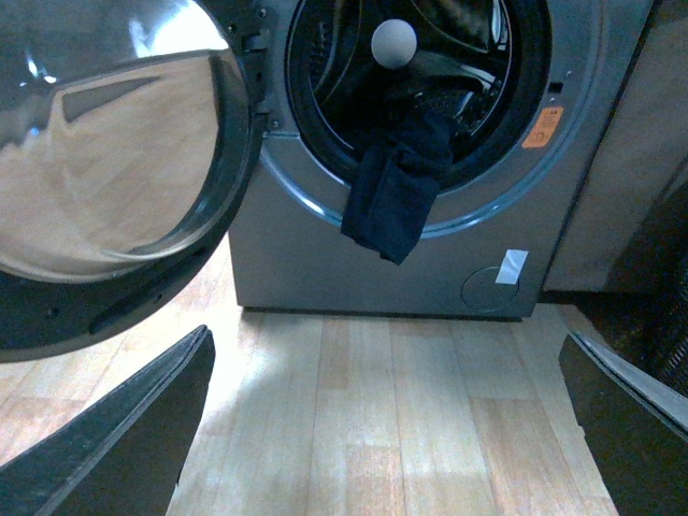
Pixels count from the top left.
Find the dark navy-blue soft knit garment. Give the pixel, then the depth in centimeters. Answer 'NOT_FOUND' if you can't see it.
[396, 199], 72.7 cm
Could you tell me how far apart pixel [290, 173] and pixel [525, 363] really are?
Approx. 58.5 cm
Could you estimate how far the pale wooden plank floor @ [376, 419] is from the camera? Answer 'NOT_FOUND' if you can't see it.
Approx. 73.5 cm
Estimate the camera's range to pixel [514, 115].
Approx. 70.8 cm
